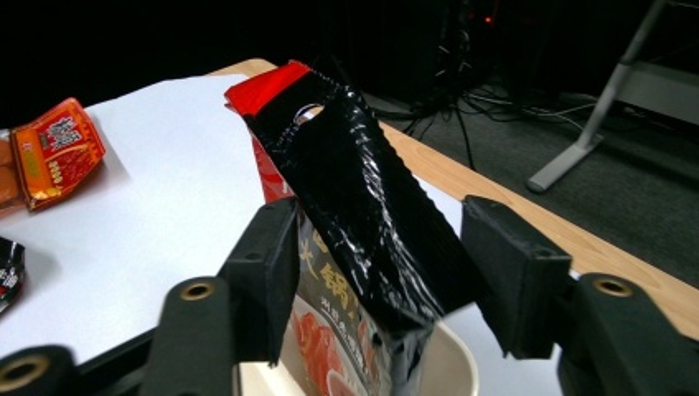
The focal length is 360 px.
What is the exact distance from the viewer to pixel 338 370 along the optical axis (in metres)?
0.163

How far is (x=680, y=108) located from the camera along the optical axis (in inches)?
48.96

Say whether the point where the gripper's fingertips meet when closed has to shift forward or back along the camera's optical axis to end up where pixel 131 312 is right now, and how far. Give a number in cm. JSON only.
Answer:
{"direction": "forward", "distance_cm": 17.6}

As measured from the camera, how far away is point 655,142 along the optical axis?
1.566 meters

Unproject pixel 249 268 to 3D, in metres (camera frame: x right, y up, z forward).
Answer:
(-0.019, -0.013, 0.069)

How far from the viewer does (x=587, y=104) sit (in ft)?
5.608

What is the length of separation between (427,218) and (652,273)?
1.215ft

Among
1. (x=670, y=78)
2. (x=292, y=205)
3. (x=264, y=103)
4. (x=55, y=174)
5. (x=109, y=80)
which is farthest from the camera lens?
(x=670, y=78)

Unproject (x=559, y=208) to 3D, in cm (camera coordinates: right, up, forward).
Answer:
(76.1, -3.9, 128.8)

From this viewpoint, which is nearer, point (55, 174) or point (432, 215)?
point (432, 215)

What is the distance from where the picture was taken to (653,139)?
5.181 ft

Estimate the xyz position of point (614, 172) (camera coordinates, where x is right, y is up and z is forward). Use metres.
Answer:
(1.064, 0.102, 1.426)

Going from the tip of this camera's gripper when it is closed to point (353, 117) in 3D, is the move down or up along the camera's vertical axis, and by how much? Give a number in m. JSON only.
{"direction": "up", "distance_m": 0.026}

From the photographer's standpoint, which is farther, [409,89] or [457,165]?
[409,89]

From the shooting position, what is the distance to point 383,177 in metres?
0.079

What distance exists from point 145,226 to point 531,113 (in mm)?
1812

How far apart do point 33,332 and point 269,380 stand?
194 mm

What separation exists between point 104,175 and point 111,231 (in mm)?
98

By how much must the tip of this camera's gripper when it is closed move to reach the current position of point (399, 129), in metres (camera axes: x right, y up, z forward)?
(0.227, 0.323, 1.551)

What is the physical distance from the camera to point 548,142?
1.588m

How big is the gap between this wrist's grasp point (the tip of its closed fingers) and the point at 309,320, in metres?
0.099

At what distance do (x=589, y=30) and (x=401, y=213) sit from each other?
6.626 ft

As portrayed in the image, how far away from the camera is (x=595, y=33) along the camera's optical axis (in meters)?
1.614

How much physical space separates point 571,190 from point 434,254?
4.993ft

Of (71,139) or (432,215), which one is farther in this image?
(71,139)

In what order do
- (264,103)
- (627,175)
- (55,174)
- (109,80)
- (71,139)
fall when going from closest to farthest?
(264,103), (55,174), (71,139), (109,80), (627,175)

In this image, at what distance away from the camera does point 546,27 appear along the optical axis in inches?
52.31
